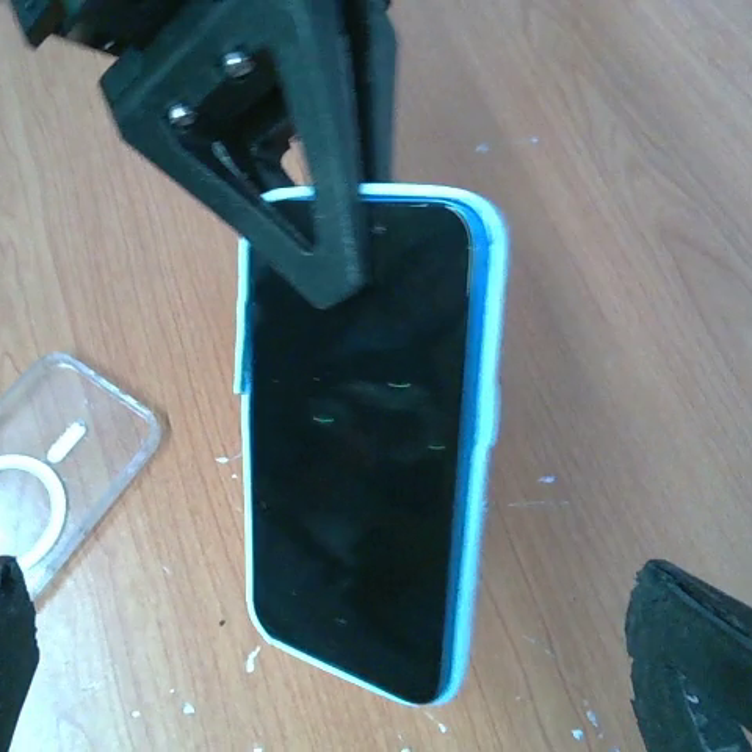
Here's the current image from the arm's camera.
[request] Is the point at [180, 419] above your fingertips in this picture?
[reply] yes
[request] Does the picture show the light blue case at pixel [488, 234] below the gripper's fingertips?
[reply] no
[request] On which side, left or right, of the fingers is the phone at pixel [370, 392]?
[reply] right
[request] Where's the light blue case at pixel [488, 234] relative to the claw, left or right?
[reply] right
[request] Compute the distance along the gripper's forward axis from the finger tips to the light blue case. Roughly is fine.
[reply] approx. 8cm
